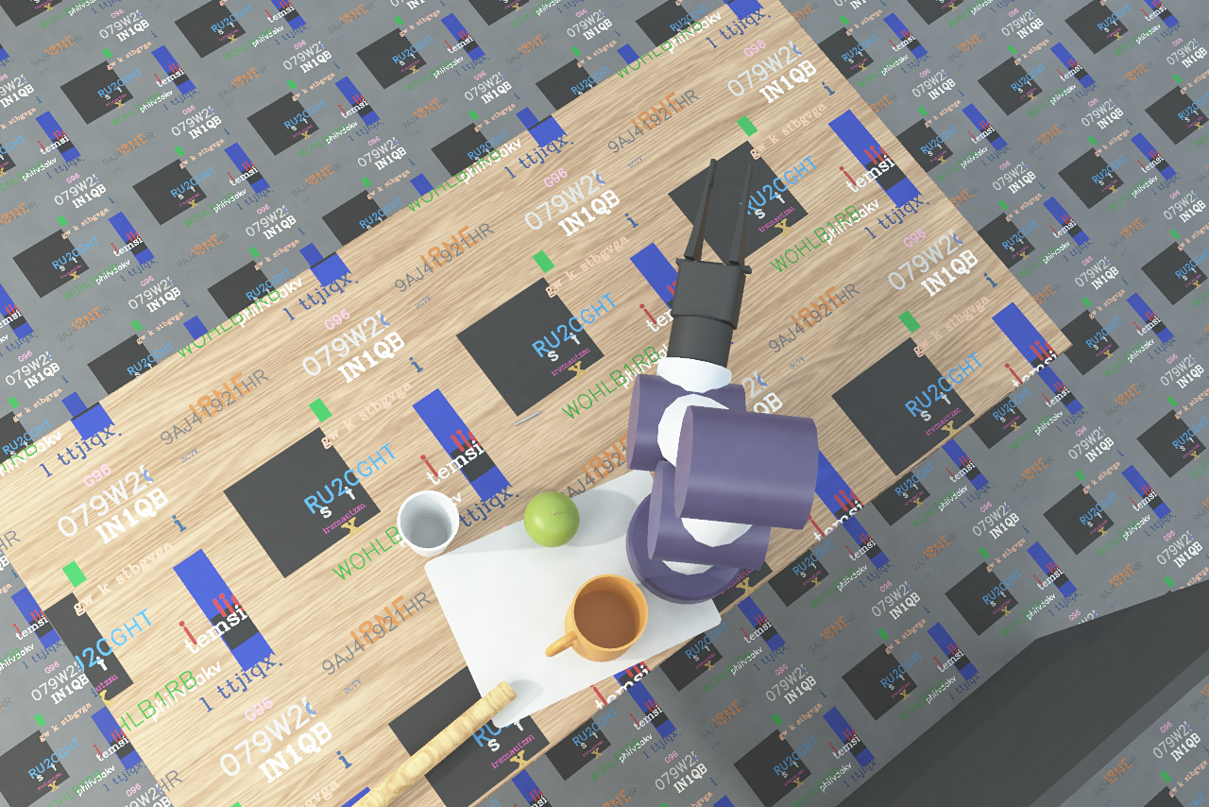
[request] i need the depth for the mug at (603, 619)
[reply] 5.6 feet
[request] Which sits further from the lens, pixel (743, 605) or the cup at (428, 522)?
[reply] pixel (743, 605)
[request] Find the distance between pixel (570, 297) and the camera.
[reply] 6.0 feet
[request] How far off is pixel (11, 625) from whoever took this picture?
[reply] 7.7 feet
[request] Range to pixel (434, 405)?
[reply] 5.8 feet
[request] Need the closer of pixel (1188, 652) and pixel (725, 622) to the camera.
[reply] pixel (1188, 652)
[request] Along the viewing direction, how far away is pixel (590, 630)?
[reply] 5.6 feet
